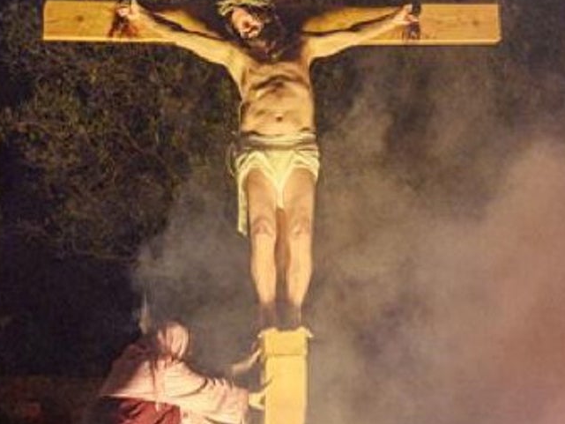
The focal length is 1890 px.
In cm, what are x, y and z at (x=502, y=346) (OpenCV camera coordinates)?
(159, 97, 1362)

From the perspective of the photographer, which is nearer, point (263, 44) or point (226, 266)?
point (263, 44)

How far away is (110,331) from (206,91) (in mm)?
4125

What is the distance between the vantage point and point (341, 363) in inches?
534

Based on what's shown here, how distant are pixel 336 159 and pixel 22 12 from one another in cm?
517

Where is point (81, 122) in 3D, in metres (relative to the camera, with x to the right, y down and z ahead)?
(-2.00, -0.89, 18.92)

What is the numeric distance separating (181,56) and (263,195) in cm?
811

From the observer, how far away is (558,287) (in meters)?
13.4

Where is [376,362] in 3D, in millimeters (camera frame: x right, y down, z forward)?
(698, 1116, 14006)

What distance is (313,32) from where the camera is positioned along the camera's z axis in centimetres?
1133

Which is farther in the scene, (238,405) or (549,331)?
(549,331)

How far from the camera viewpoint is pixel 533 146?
49.2 ft

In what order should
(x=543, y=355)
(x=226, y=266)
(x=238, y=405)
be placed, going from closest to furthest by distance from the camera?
(x=238, y=405)
(x=543, y=355)
(x=226, y=266)

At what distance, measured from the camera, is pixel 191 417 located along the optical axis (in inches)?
432

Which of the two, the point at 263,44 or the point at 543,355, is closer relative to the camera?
the point at 263,44

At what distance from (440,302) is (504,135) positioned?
2767 mm

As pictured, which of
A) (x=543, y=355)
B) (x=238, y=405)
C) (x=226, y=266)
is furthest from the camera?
(x=226, y=266)

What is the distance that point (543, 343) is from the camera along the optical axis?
13.4 metres

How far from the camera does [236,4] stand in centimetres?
1127

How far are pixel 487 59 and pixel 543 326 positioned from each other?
3.98 m

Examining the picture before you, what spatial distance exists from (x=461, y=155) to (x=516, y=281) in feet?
9.27

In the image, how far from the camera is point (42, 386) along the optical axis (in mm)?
14492

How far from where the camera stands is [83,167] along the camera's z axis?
19081 mm
